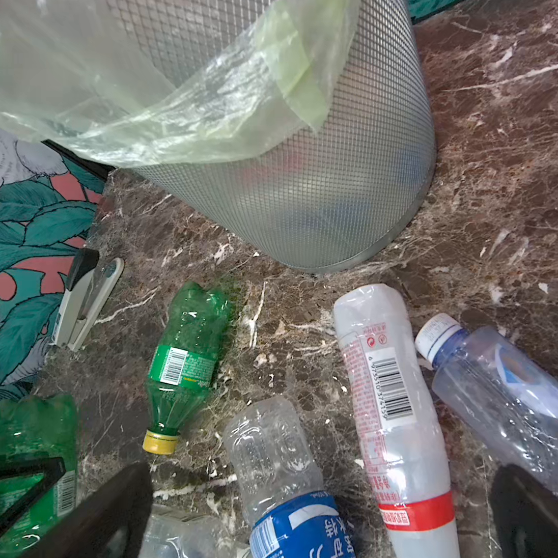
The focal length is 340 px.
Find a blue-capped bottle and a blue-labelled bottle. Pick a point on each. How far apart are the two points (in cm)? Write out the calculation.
Blue-capped bottle: pixel (301, 534), depth ≈ 21.4 cm
Blue-labelled bottle: pixel (532, 422), depth ≈ 17.9 cm
Gap in the image plane ≈ 14.6 cm
Depth gap = 21.4 − 17.9 = 3.5 cm
Straight-line distance = √(gap in the image plane² + depth gap²) = √(14.6² + 3.5²) = 15.0 cm
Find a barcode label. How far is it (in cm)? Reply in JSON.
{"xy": [263, 540], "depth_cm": 21.8}
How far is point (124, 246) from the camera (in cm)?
58.6
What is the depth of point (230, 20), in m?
0.139
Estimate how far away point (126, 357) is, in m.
0.474
